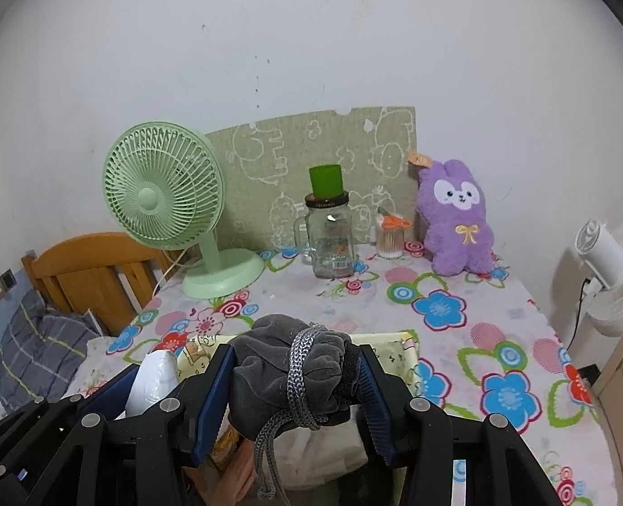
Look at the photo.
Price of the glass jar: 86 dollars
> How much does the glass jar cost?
86 dollars
> 800 mm — is the surface at column 373, row 232 closer than that to the camera?
yes
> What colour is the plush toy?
Purple
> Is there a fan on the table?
Yes, there is a fan standing on the table.
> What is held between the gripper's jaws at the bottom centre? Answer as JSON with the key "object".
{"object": "drawstring pouch"}
